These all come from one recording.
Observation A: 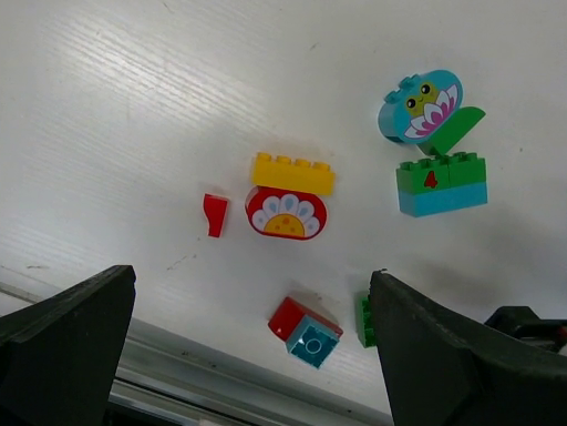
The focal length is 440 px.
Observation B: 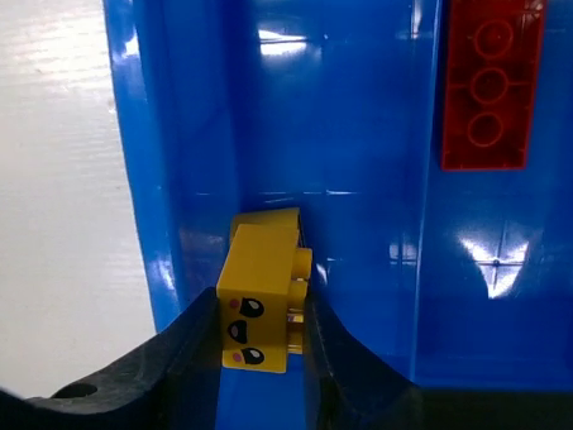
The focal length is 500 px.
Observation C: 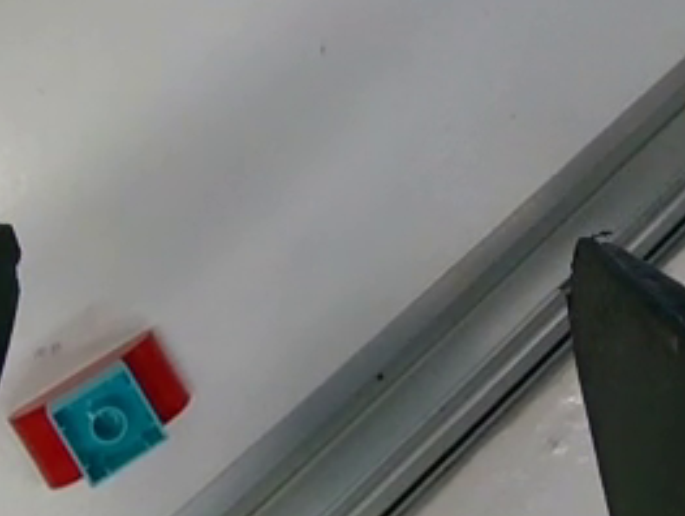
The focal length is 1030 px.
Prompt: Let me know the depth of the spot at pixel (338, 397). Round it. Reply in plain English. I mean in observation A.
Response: It's 16 inches away.

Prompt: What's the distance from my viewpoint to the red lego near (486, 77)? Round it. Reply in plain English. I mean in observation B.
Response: 7 inches from the camera.

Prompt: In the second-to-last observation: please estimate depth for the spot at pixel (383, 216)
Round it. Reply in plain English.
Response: Estimated at 9 inches.

